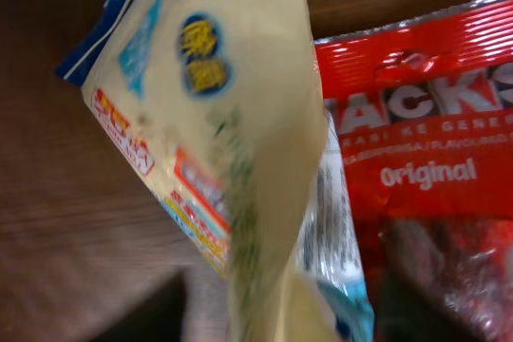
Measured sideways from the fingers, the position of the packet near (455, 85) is 2 inches to the right.
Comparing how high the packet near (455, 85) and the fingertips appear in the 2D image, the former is higher.
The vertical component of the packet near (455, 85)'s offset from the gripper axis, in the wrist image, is 2 inches up.
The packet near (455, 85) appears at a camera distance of 4 inches.
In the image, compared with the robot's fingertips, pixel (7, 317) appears lower.
